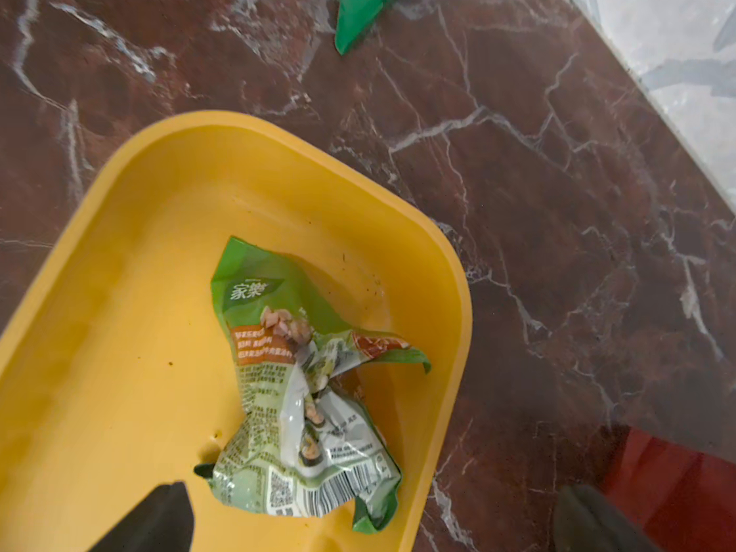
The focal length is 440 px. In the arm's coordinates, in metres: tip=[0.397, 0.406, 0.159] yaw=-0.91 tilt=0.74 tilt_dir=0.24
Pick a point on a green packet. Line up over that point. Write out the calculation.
Green packet: pixel (303, 459)
Where the gripper would land: (300, 433)
Error right in the picture ≈ 0.002 m
Error up in the picture ≈ -0.009 m
Picture right, in the arm's axes = (cos(yaw), sin(yaw)) = (cos(-0.91), sin(-0.91)) = (0.614, -0.790)
Picture up, in the arm's axes = (-sin(yaw), cos(yaw)) = (0.790, 0.614)
Move = error right × picture right + error up × picture up = 0.002 × (0.614, -0.790) + (-0.009) × (0.790, 0.614) = (-0.006, -0.007) m
New position = tip + move = (0.397, 0.406) + (-0.006, -0.007) = (0.391, 0.399) m
Length of the move = √((-0.006)² + (-0.007)²) = 0.009 m
Lined up before moving (within 0.02 m)? 0.009 < 0.02, so yes
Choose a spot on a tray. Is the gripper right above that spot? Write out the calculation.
Tray: pixel (102, 402)
Where the gripper would land: (300, 433)
Error right in the picture ≈ -0.078 m
Error up in the picture ≈ 0.007 m
Picture right, in the arm's axes = (cos(yaw), sin(yaw)) = (cos(-0.91), sin(-0.91)) = (0.614, -0.790)
Picture up, in the arm's axes = (-sin(yaw), cos(yaw)) = (0.790, 0.614)
Move = error right × picture right + error up × picture up = -0.078 × (0.614, -0.790) + 0.007 × (0.790, 0.614) = (-0.042, 0.066) m
New position = tip + move = (0.397, 0.406) + (-0.042, 0.066) = (0.355, 0.472) m
Length of the move = √((-0.042)² + 0.066²) = 0.078 m
Lined up (within 0.02 m)? 0.078 ≥ 0.02, so no
